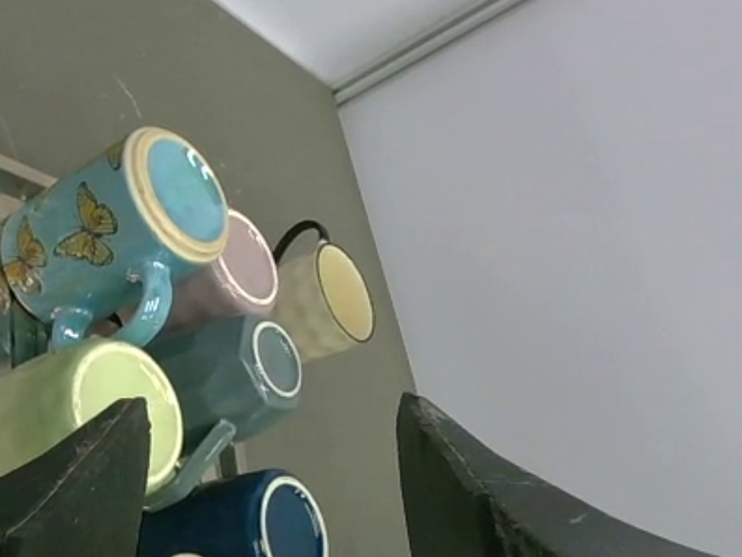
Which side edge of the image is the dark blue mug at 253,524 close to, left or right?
left
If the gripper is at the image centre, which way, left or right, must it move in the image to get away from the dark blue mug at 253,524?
right
